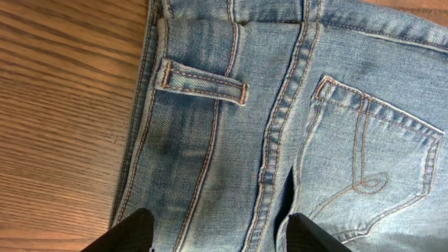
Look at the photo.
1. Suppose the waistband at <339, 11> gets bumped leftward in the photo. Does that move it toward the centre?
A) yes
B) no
A) yes
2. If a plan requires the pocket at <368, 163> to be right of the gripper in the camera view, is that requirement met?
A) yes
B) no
A) yes
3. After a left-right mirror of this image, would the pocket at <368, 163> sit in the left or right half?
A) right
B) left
B) left
